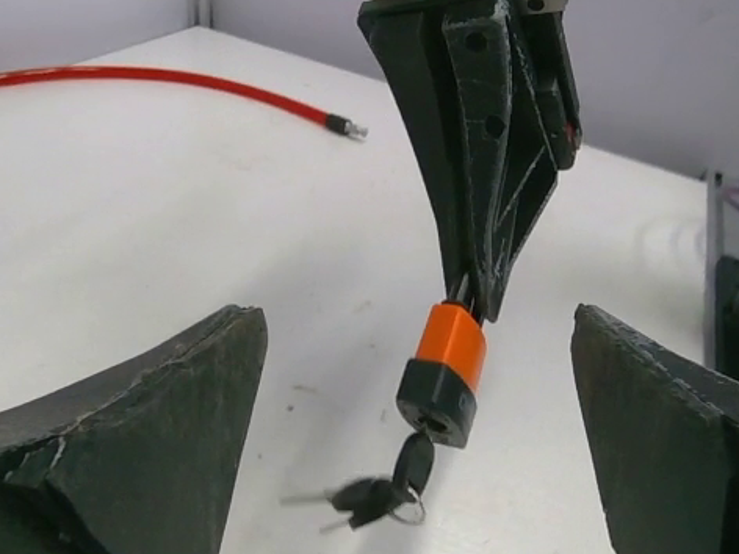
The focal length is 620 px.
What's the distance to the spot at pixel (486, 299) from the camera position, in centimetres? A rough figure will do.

I'd estimate 25 centimetres.

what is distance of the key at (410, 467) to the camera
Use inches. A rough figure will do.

The key at (410, 467) sits about 9 inches away.

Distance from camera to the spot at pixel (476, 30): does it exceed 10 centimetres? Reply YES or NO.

YES

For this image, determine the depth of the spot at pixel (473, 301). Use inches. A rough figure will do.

It's roughly 10 inches from the lens.

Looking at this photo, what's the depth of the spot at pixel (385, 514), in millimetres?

Roughly 227 millimetres from the viewpoint.

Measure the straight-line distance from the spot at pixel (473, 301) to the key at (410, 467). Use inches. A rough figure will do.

About 3 inches, straight-line.

